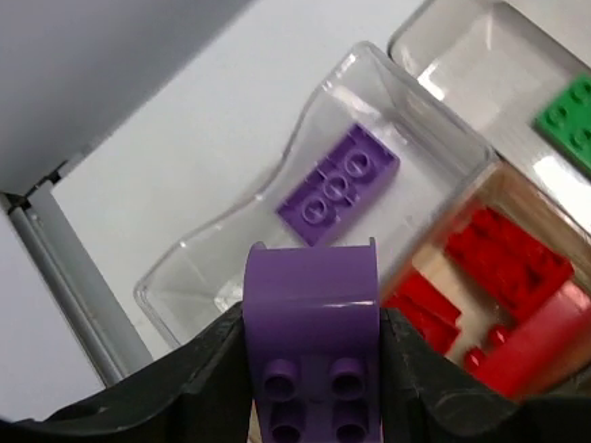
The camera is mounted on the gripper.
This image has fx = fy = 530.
Question: the depth at the point at x=330, y=60 (cm)?
Answer: Around 31.0 cm.

Question: the depth at the point at x=499, y=140 (cm)?
Answer: Around 27.3 cm.

Question: the depth at the point at x=324, y=308 (cm)?
Answer: Around 12.0 cm.

Question: the depth at the point at x=273, y=118 (cm)?
Answer: Around 31.7 cm.

Question: the depth at the point at x=12, y=119 (cm)?
Answer: Around 35.1 cm.

Question: the depth at the point at x=30, y=400 (cm)?
Answer: Around 33.9 cm.

Question: What's the depth of the point at x=218, y=416 in this frame (cm)?
Answer: About 9.7 cm.

